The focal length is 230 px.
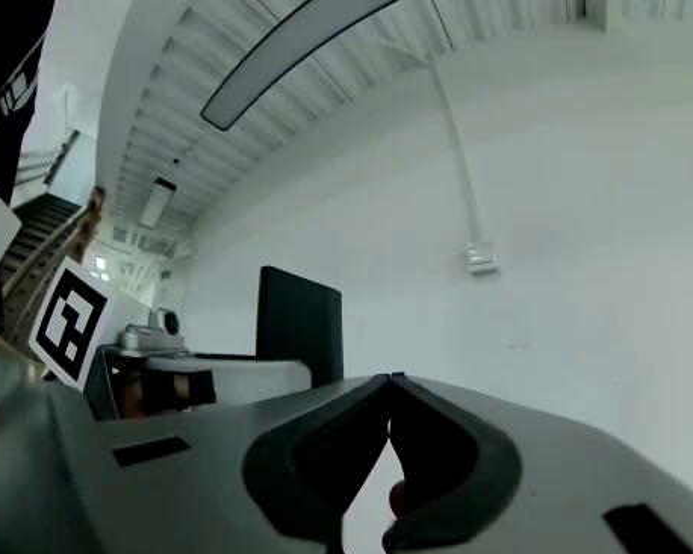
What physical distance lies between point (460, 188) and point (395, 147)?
1.405ft

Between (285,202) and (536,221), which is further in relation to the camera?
(285,202)

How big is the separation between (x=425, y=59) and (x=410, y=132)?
658 millimetres

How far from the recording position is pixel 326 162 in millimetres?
1281

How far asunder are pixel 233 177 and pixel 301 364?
263.5cm

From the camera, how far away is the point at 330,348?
178 millimetres

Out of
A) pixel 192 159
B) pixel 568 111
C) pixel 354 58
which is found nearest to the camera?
pixel 568 111

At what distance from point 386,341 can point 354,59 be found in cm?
159.7

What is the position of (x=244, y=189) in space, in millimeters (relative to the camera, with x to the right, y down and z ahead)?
(-981, -792, 2027)

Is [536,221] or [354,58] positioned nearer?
[536,221]

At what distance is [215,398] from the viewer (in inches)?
4.85

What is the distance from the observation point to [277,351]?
167 mm

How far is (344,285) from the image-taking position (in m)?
0.956

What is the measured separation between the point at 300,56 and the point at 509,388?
1.494 meters

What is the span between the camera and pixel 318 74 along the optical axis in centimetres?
118.8

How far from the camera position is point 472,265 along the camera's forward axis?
594 millimetres

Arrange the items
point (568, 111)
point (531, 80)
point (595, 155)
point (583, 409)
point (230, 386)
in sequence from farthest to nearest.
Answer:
point (531, 80) > point (568, 111) > point (595, 155) > point (583, 409) > point (230, 386)

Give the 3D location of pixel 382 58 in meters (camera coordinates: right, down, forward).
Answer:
(0.158, -1.344, 1.039)

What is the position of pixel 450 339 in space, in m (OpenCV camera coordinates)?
(0.307, 0.197, 0.636)

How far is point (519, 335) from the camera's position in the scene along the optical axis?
0.510 metres

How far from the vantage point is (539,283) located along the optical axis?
49.8 centimetres

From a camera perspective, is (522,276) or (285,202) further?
(285,202)

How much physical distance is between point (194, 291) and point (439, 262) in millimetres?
2456
